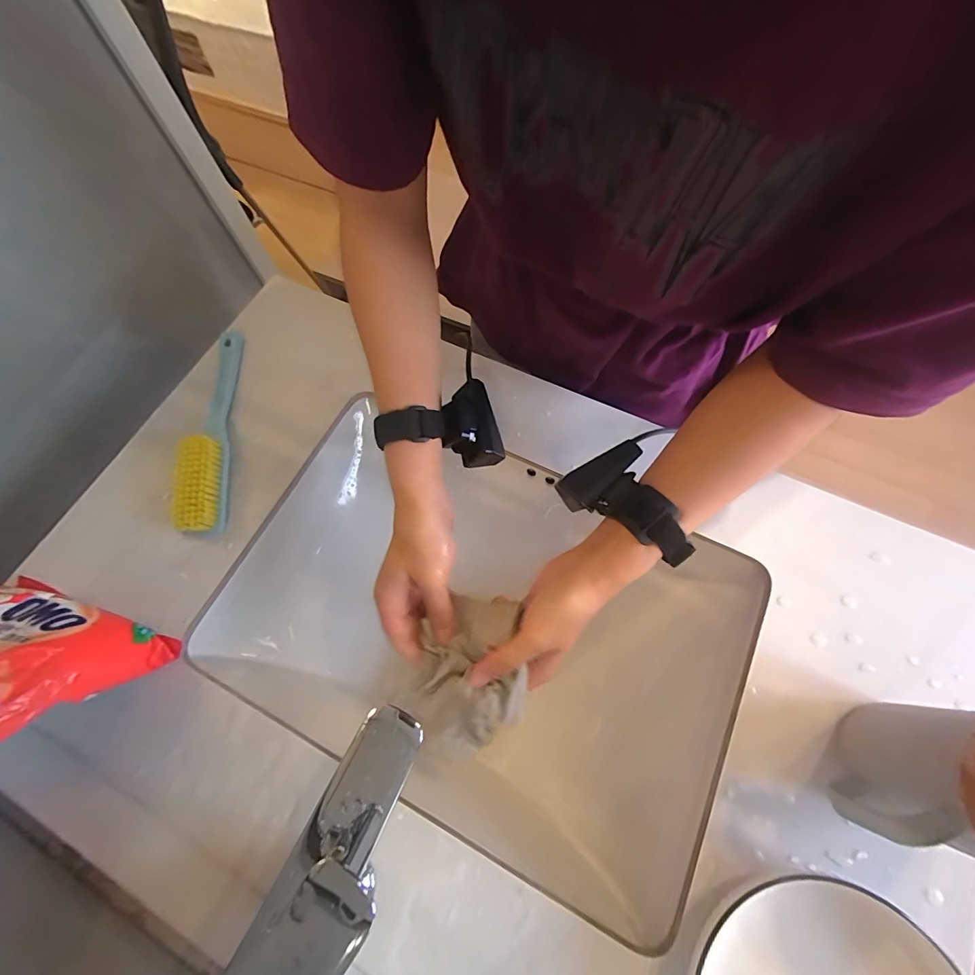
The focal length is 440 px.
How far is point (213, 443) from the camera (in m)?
0.426
